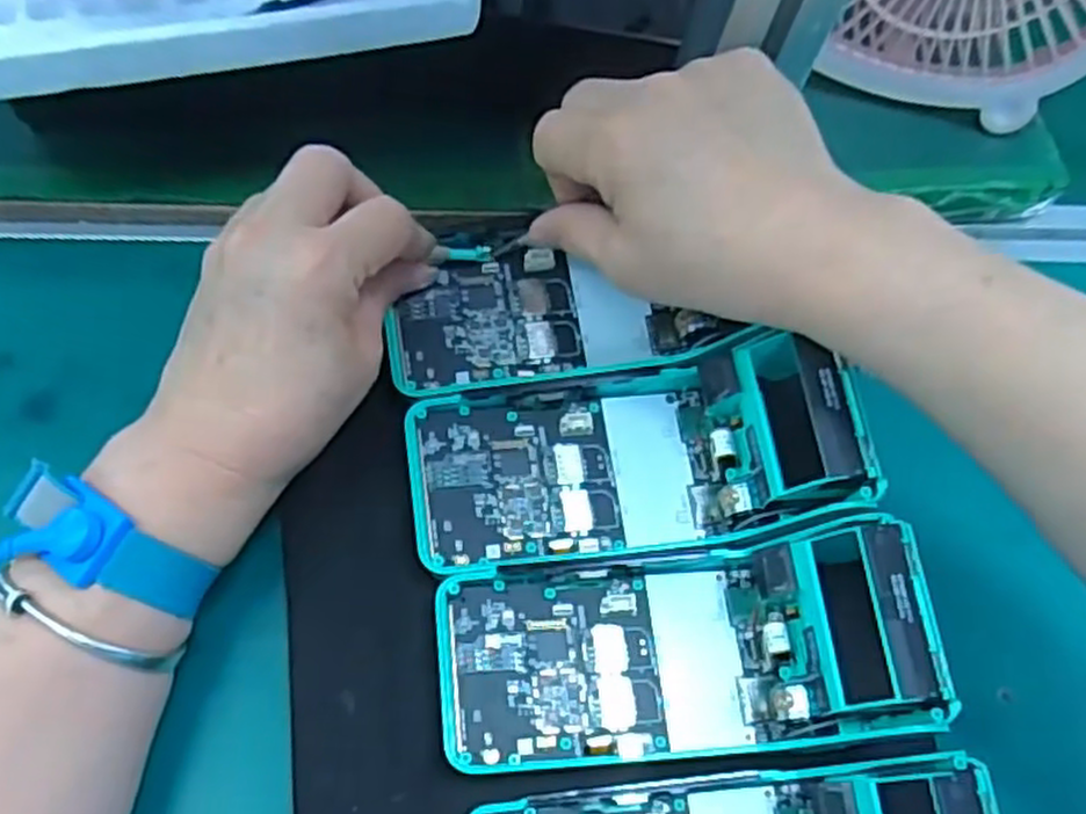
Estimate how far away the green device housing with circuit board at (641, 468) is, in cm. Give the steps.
Endpoints: (413, 505), (861, 416)
Physical size ~ 17.5 cm
Size in the image = sqrt((861 - 413)**2 + (505 - 416)**2) = 457 px
Focal length ~ 870 px
Distance = focal length * physical size / size in the image = 870 * 17.5 / 457 = 33.3 cm
